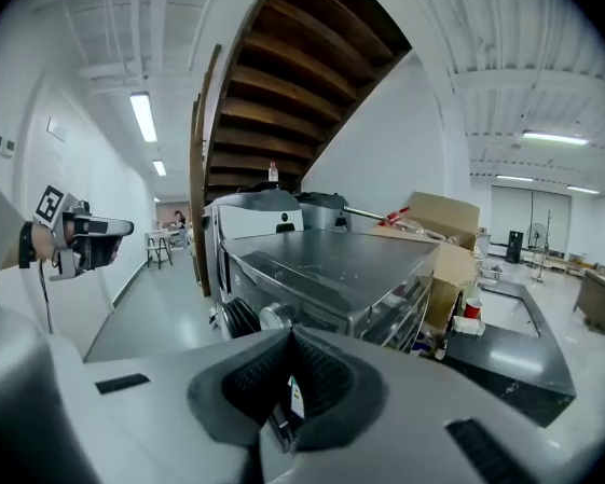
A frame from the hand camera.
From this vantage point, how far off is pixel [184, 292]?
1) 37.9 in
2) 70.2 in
2) 70.2 in
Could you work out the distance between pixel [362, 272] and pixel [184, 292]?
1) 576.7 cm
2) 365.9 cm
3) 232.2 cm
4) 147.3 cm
3) 232.2 cm
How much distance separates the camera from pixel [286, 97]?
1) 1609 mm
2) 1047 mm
2) 1047 mm
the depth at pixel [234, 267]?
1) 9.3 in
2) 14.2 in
2) 14.2 in
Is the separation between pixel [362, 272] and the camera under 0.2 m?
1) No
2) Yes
1) No
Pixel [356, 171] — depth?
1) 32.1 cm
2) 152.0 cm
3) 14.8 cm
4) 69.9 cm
2) 152.0 cm
